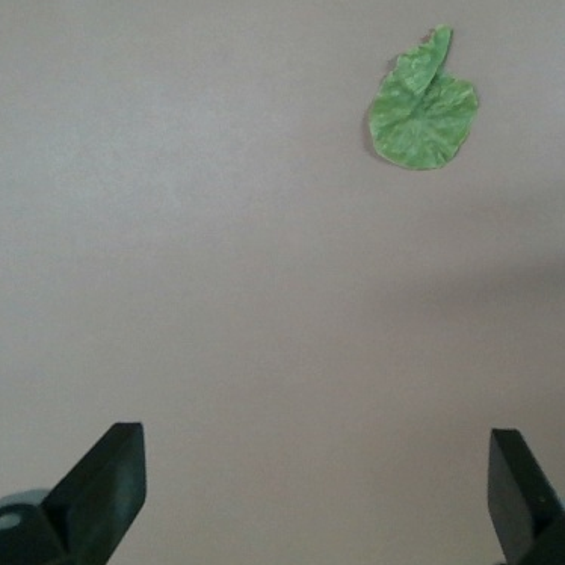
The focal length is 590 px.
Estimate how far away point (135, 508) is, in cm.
14.3
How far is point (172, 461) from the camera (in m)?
0.657
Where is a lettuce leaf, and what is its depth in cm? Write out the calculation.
Pixel: (425, 108)
Edge pixels: (384, 77), (472, 121)
Size in the image = √((472 - 384)² + (121 - 77)²) = 98 px
Real size ≈ 10.4 cm
Depth = focal length × real size / size in the image = 590 × 10.4 / 98 = 62.6 cm
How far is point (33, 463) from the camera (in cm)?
65.4
